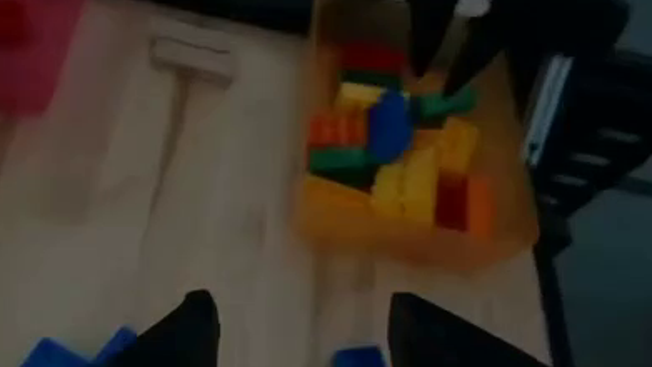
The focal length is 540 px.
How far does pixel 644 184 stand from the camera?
6.341 feet

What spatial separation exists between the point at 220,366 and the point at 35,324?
12.9cm

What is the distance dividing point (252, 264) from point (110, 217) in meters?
0.115

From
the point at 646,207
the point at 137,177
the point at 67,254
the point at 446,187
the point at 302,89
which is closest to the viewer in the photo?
the point at 67,254

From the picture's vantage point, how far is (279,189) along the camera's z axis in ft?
1.508

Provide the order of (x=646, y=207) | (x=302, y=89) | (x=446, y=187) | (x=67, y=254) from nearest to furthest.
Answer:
1. (x=67, y=254)
2. (x=446, y=187)
3. (x=302, y=89)
4. (x=646, y=207)

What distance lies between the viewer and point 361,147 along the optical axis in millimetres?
469

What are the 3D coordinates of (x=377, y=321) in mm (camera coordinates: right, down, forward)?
(39, 106, 416)

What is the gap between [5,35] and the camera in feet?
1.510

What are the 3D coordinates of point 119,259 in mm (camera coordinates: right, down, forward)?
(-153, 56, 383)

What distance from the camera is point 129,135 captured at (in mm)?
447

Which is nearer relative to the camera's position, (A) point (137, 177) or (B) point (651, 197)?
(A) point (137, 177)

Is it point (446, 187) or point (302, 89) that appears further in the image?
point (302, 89)

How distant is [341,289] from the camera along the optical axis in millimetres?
422

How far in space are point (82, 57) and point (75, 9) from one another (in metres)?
0.056

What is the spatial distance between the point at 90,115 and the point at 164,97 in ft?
0.220

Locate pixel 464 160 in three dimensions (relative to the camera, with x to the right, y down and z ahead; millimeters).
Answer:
(117, -18, 485)

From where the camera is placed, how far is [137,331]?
357 millimetres

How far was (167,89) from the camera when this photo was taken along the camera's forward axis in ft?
1.598

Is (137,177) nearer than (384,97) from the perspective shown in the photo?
Yes

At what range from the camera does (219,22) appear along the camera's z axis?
21.89 inches

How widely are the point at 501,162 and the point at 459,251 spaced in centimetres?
9.5
